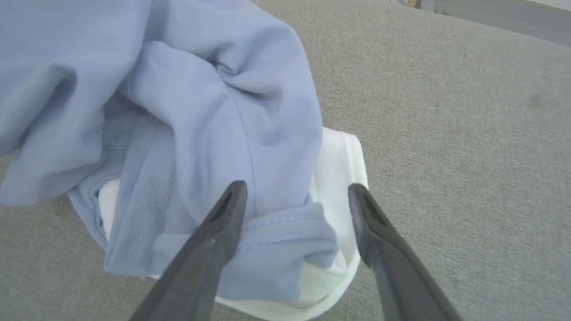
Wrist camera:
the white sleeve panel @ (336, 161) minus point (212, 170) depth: 0.02 m
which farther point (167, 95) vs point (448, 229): Point (448, 229)
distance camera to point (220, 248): 0.08 m
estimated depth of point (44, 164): 0.12 m
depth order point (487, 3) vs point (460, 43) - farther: Point (487, 3)
